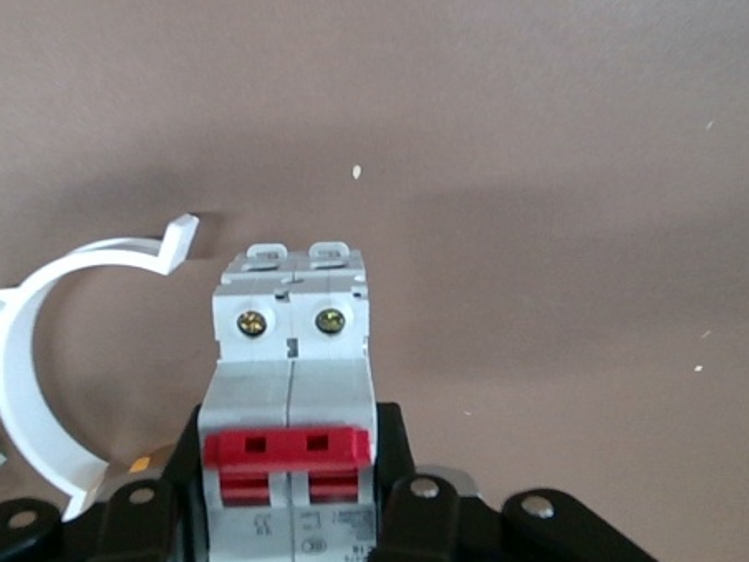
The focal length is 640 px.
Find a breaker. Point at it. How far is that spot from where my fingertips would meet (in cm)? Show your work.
Where the fingertips would meet: pixel (296, 436), depth ≈ 16.4 cm
Breaker: pixel (289, 436), depth ≈ 12.8 cm
Ahead = object depth - fingertip depth = 12.8 - 16.4 = -3.6 cm
Right of the fingertips ≈ 0.1 cm
Down from the fingertips ≈ -1.3 cm
Distance = √(ahead² + right² + down²) = √((-3.6)² + 0.1² + (-1.3)²) = 3.8 cm
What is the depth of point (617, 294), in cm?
25.6
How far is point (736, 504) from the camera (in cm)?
26.8
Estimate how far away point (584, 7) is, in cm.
23.5
